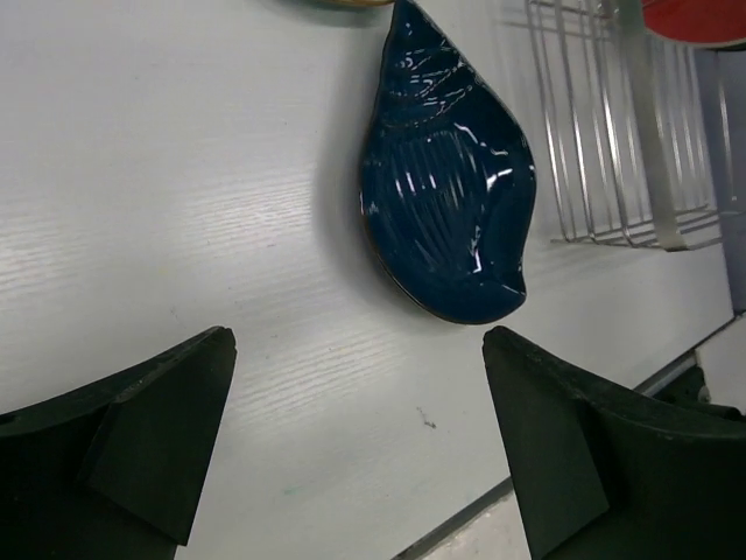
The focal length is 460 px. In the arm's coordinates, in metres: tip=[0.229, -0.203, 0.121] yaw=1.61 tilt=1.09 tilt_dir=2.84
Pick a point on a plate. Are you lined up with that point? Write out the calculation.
Plate: at (447, 166)
Where the gripper would land if lowered vertically: (250, 335)
Gap right in the image: about 0.123 m
Gap up in the image: about 0.111 m
Image right, in the arm's axes = (cos(yaw), sin(yaw)) = (cos(1.61), sin(1.61)) = (-0.039, 0.999)
Image up, in the arm's axes = (-sin(yaw), cos(yaw)) = (-0.999, -0.039)
Move = gap right * image right + gap up * image up = 0.123 * (-0.039, 0.999) + 0.111 * (-0.999, -0.039) = (-0.116, 0.119) m
New position = tip + move = (0.229, -0.203) + (-0.116, 0.119) = (0.113, -0.084) m
Length of the move = sqrt((-0.116)^2 + 0.119^2) = 0.166 m
Lined up (within 0.02 m)? 0.166 >= 0.02, so no
